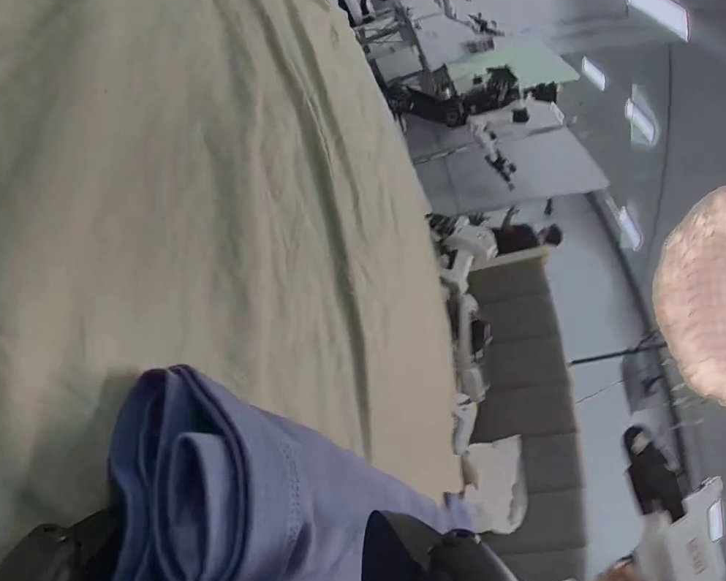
Of the two, pixel x=547, y=192 and pixel x=456, y=329, the farther is pixel x=547, y=192.
The Euclidean distance from pixel x=90, y=454 to pixel x=441, y=110 measures three hundred centimetres.
The distance from pixel x=547, y=192 to pixel x=360, y=215 is two hundred ninety-nine centimetres.
From the look of it, pixel x=130, y=108 is twelve centimetres from the camera.
Pixel x=523, y=571 is at a depth of eighty-nine centimetres.
Between pixel x=441, y=110 and pixel x=90, y=454, the nearer to the camera turns out to be pixel x=90, y=454.
The distance between the lens and pixel x=360, y=215 is thirty-eight centimetres.
